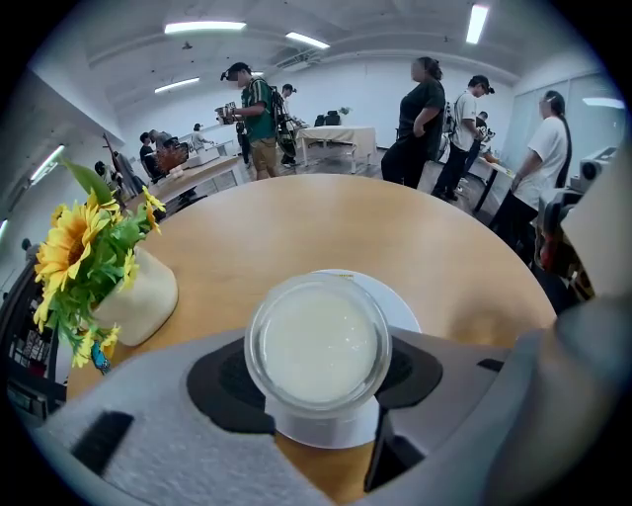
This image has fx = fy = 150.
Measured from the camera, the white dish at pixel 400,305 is 12.6 centimetres away.
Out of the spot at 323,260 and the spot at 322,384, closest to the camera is the spot at 322,384.
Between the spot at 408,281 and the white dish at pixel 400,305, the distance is 4.3 centimetres.
